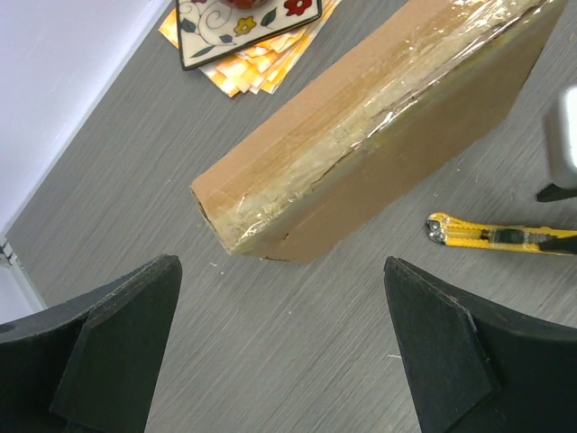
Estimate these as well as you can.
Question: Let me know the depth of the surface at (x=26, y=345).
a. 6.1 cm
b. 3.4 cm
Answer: a.

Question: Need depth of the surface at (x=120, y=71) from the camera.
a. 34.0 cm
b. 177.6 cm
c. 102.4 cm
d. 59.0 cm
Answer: d.

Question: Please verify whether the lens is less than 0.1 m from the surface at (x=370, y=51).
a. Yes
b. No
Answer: b.

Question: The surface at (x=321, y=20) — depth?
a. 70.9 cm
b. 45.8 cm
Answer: b.

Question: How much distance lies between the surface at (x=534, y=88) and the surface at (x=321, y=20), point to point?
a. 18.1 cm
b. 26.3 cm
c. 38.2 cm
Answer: b.

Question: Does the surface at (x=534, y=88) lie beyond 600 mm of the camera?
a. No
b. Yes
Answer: a.

